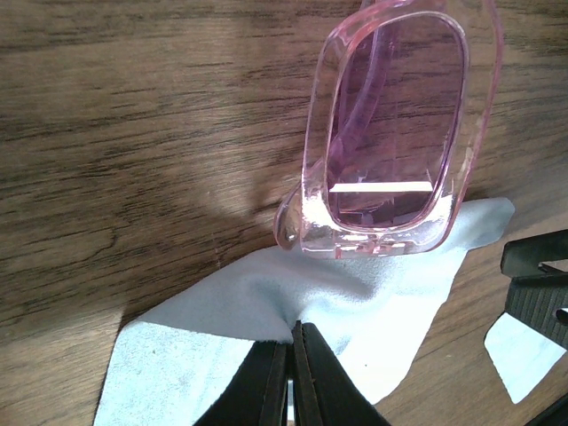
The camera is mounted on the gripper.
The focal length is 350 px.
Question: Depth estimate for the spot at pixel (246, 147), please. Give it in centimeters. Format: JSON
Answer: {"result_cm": 9.2}

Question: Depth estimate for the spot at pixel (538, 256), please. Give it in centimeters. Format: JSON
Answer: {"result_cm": 14.8}

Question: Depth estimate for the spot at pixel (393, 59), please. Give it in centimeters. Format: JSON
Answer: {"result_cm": 10.2}

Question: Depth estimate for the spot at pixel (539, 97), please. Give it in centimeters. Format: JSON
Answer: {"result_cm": 14.2}

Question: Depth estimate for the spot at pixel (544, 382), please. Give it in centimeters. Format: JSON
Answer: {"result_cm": 30.0}

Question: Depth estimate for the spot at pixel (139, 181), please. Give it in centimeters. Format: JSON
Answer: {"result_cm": 8.2}

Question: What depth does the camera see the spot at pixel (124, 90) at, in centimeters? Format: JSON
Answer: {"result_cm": 7.4}

